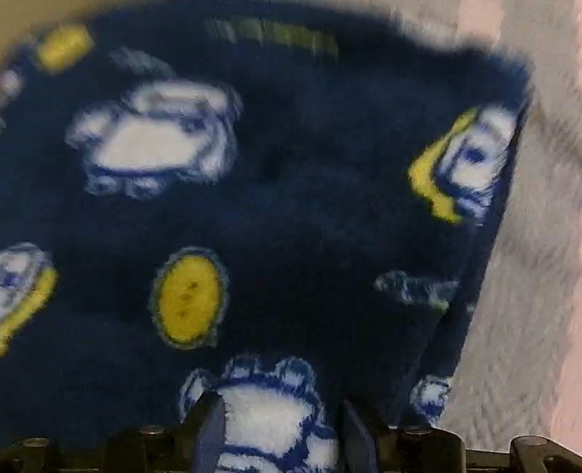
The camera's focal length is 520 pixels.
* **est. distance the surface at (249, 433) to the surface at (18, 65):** 19.4cm
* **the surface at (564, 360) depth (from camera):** 23.0cm
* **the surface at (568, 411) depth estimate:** 21.5cm
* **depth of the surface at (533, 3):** 36.4cm
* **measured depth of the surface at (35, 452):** 7.8cm
